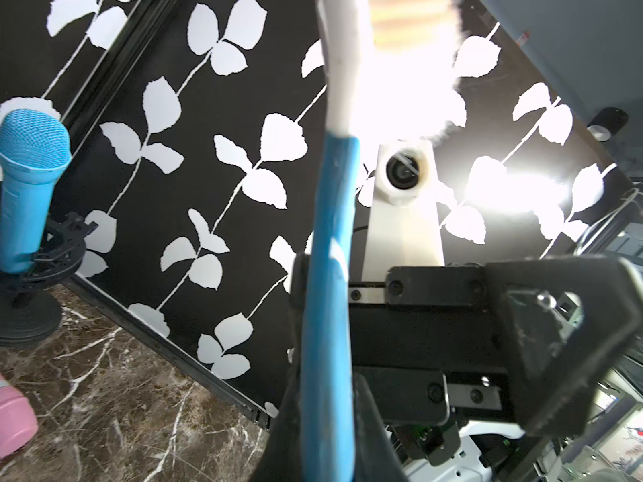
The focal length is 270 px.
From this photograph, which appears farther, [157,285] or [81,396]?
[157,285]

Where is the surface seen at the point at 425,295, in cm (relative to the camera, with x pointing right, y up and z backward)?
(5.2, -2.5, -13.3)

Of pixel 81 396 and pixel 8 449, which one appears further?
pixel 81 396

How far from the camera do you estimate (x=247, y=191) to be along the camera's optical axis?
0.606 m

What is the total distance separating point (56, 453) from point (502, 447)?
1.873 ft

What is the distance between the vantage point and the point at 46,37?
16.69 inches

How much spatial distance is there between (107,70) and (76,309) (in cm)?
43.4

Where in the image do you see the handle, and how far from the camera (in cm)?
[328, 292], 6.9 cm

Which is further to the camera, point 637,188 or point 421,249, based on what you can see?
point 637,188

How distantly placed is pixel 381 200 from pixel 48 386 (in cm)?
52.6

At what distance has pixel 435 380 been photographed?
120mm

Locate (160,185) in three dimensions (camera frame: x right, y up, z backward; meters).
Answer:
(-0.353, 0.114, -0.601)

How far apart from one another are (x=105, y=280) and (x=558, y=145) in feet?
3.495

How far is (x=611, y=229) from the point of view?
1.999 ft

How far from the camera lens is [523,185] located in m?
0.603

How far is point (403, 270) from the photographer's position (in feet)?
0.457

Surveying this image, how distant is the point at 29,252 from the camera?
32.9cm

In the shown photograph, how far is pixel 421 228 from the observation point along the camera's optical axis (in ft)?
0.523
